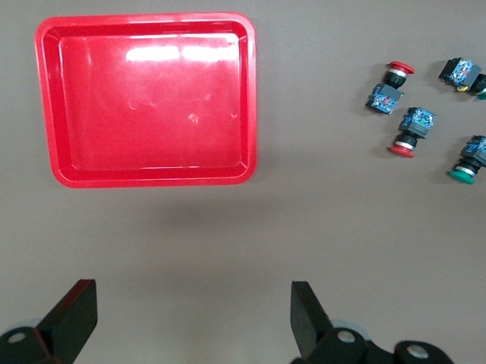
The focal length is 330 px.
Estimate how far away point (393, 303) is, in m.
0.620
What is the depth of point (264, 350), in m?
0.641
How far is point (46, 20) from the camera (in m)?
0.480
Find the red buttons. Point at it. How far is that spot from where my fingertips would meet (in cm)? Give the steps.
Where the fingertips would meet: at (195, 287), depth ≈ 16.4 cm
Red buttons: at (388, 91), depth ≈ 51.0 cm
Ahead = object depth − fingertip depth = 51.0 − 16.4 = 34.6 cm
Right of the fingertips ≈ 27.8 cm
Down from the fingertips ≈ -17.3 cm
Straight-line distance = √(ahead² + right² + down²) = √(34.6² + 27.8² + (-17.3)²) = 47.6 cm
